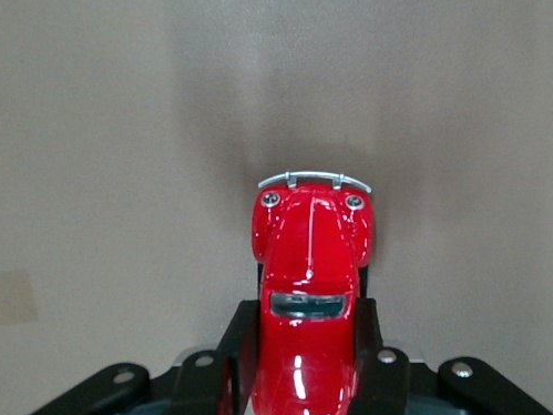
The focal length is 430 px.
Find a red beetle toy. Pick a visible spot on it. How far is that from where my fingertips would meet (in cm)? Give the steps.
Where the fingertips would meet: pixel (307, 323), depth ≈ 16.4 cm
Red beetle toy: pixel (313, 216), depth ≈ 14.3 cm
Ahead = object depth - fingertip depth = 14.3 - 16.4 = -2.1 cm
Right of the fingertips ≈ 0.3 cm
Down from the fingertips ≈ -4.4 cm
Total distance = √(ahead² + right² + down²) = √((-2.1)² + 0.3² + (-4.4)²) = 4.9 cm
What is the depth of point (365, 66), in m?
0.164
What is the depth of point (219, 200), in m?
0.171
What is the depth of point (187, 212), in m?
0.172
